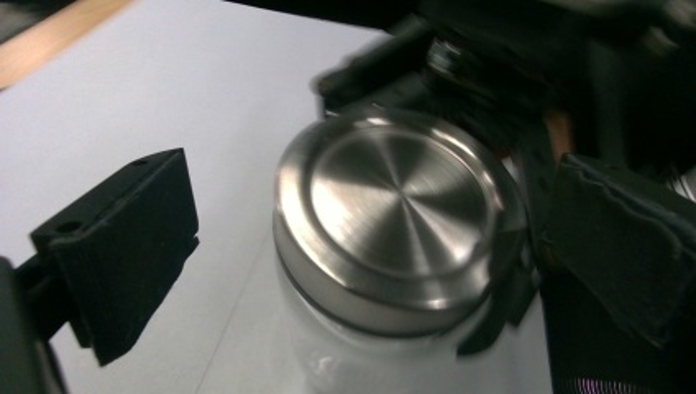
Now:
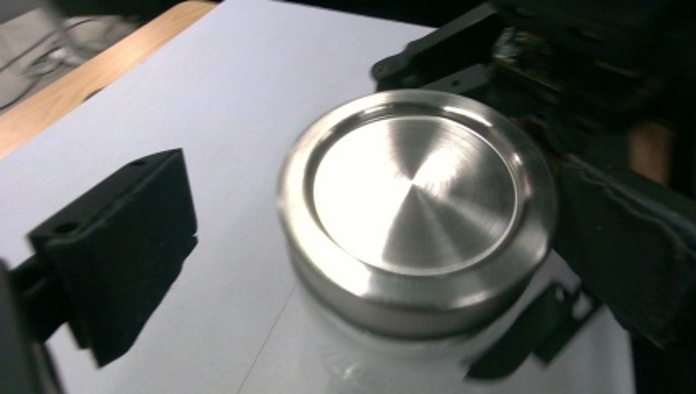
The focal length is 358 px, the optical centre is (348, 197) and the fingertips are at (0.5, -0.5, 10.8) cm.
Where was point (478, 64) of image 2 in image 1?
[413, 73]
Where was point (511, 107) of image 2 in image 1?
[447, 109]
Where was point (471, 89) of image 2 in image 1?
[414, 97]
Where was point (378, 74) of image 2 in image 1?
[323, 89]
